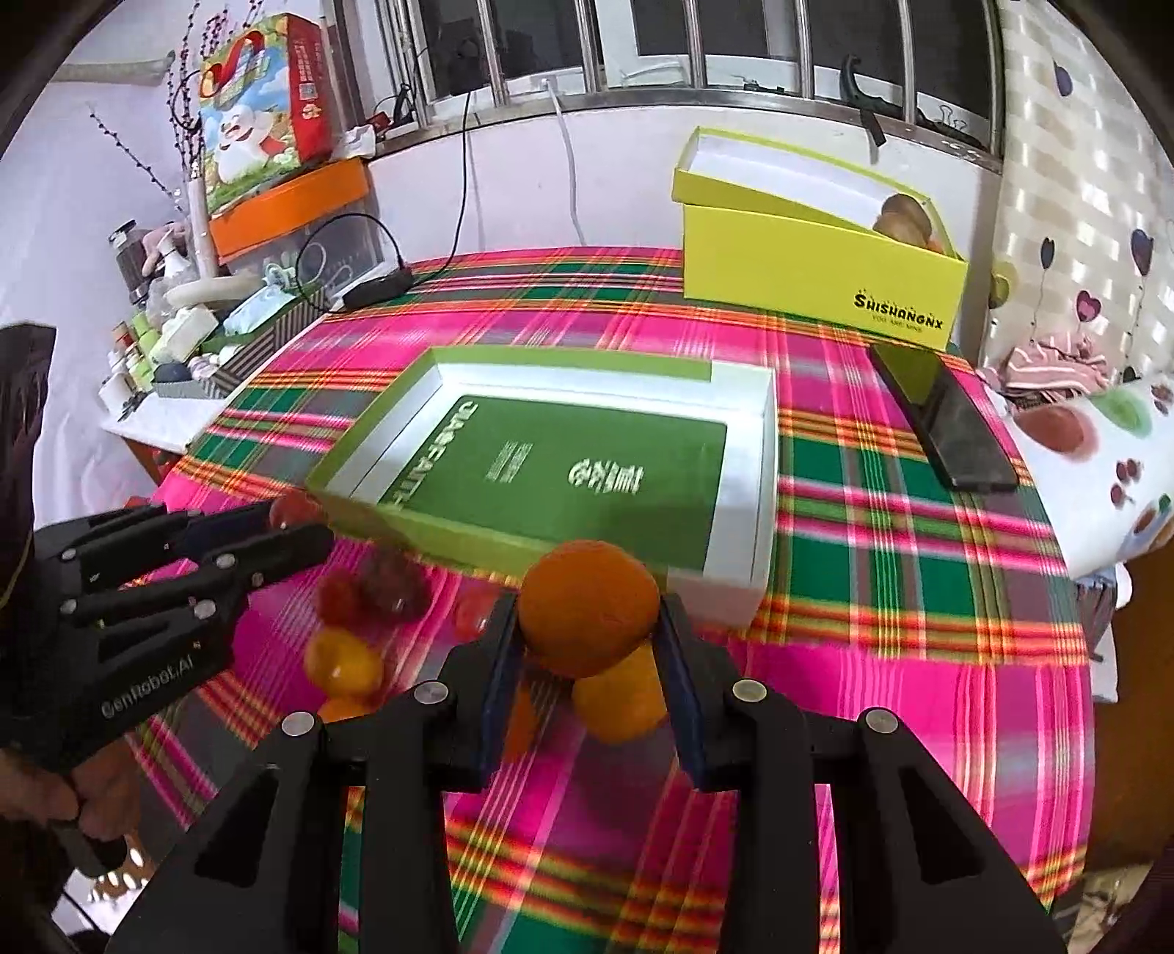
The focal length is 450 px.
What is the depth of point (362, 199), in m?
0.586
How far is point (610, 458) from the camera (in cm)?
25.8
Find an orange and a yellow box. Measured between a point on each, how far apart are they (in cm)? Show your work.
Orange: pixel (588, 601), depth ≈ 10.0 cm
Yellow box: pixel (756, 246), depth ≈ 33.6 cm
Difference in the image plane ≈ 28.5 cm
Depth difference = 33.6 − 10.0 = 23.6 cm
Straight-line distance = √(difference in the image plane² + depth difference²) = √(28.5² + 23.6²) = 37.0 cm
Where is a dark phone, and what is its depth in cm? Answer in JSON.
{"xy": [968, 459], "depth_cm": 21.4}
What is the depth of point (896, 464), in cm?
23.1
